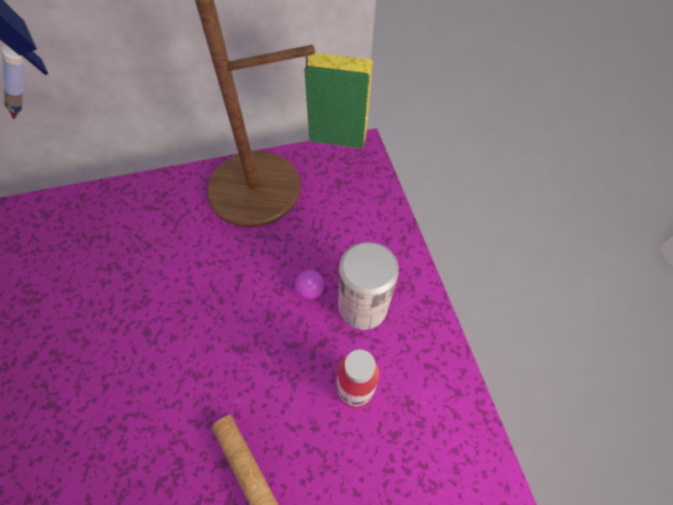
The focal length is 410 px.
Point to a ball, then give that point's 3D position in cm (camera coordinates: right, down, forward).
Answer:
[310,284], at (-3.5, 4.2, 54.0)

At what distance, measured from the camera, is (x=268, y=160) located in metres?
0.678

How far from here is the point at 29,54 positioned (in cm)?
31.3

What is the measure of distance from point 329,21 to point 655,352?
1442 mm

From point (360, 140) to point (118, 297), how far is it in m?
0.393

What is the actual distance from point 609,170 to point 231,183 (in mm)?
1715

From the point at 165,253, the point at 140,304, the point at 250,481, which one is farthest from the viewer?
the point at 165,253

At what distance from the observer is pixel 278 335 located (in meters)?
0.545

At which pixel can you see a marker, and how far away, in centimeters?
(13,81), 32.7 centimeters

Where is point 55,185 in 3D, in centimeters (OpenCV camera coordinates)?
(-53.0, -12.6, 78.1)

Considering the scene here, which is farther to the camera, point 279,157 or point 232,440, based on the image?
point 279,157

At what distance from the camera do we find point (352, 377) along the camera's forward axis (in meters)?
0.404

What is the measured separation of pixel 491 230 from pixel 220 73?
133.6 centimetres

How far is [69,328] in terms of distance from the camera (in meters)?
0.548

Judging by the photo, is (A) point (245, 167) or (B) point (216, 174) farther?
(B) point (216, 174)

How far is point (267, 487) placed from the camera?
44.3 centimetres

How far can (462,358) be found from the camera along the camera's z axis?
53.1cm

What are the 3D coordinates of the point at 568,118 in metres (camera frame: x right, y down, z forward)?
(1.058, -0.613, 1.887)

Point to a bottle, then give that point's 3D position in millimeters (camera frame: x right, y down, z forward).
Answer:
(357, 379), at (20, 124, 404)

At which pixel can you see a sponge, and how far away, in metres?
[337, 98], 0.481 metres

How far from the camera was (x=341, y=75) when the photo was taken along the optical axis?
0.453 metres
